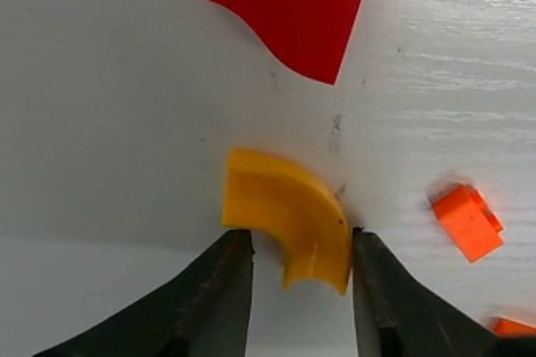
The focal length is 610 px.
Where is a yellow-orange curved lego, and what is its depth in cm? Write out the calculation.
Position in the image: (286, 214)
Endpoints: (222, 213), (348, 227)
Span in the image = sqrt((348 - 222)**2 + (227 - 213)**2) = 127 px
Physical span ~ 3.0 cm
Distance = focal length * physical span / span in the image = 610 * 3.0 / 127 = 14.4 cm
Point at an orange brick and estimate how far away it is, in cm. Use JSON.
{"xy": [465, 221], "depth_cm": 14.5}
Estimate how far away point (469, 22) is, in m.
0.13
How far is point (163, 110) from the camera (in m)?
0.14
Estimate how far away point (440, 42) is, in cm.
13.2
